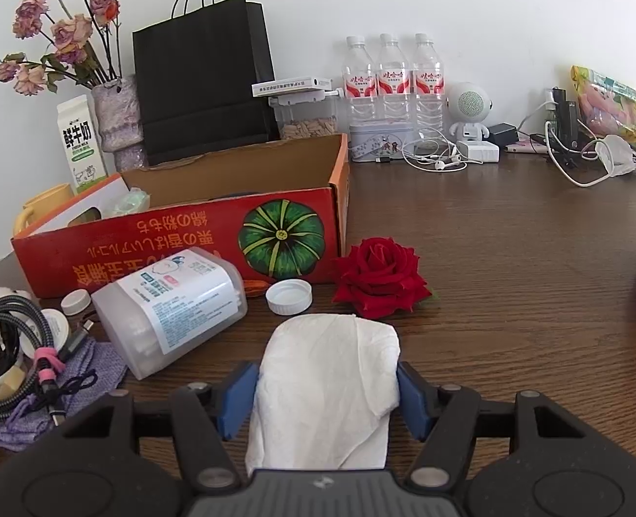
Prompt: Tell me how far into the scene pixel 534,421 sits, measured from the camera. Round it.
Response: 7 centimetres

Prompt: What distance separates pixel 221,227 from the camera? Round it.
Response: 24 centimetres

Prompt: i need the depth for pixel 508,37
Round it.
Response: 55 centimetres

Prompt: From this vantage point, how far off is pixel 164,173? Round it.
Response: 46 centimetres

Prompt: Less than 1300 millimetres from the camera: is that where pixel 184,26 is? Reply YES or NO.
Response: YES

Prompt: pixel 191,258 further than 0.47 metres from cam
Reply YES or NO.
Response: NO

